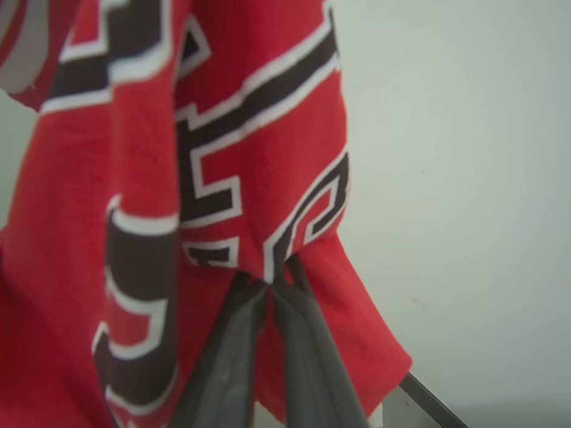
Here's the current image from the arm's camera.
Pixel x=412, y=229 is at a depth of 47.7 cm.
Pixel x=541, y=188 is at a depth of 34.5 cm.
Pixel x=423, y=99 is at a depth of 41.6 cm.
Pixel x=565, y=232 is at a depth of 33.7 cm.
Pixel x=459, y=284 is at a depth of 44.3 cm.
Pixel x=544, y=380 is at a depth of 38.7 cm.
